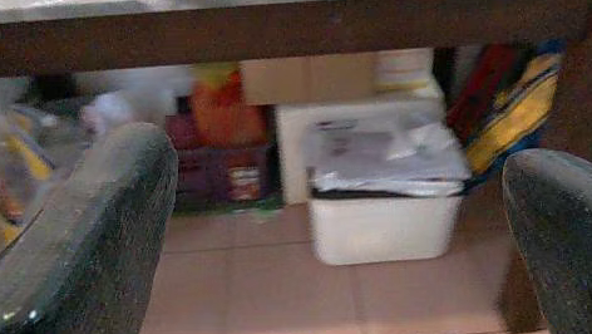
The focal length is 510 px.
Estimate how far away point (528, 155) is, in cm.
9.8
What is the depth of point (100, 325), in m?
0.067
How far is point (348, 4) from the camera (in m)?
0.569
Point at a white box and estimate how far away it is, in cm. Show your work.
Position in the image: (354, 230)
Endpoints: (313, 231), (452, 229)
Size in the image = √((452 − 313)² + (231 − 229)²) = 139 px
Actual size ≈ 29.5 cm
Depth = focal length × actual size / size in the image = 510 × 29.5 / 139 = 108.2 cm
